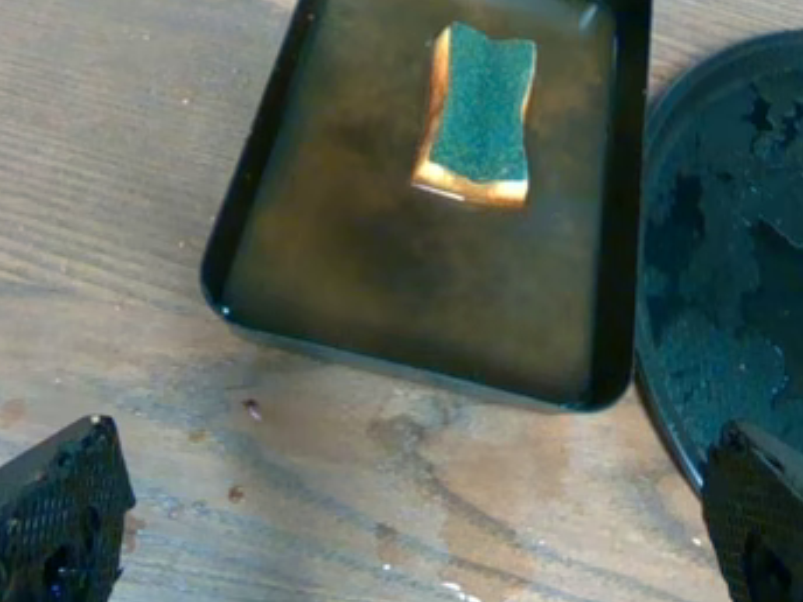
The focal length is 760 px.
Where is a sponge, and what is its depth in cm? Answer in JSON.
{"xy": [482, 115], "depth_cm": 38.2}
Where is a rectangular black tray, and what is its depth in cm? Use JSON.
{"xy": [274, 120], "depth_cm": 38.1}
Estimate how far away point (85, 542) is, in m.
0.09
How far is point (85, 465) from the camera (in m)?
0.09
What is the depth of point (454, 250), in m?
0.37
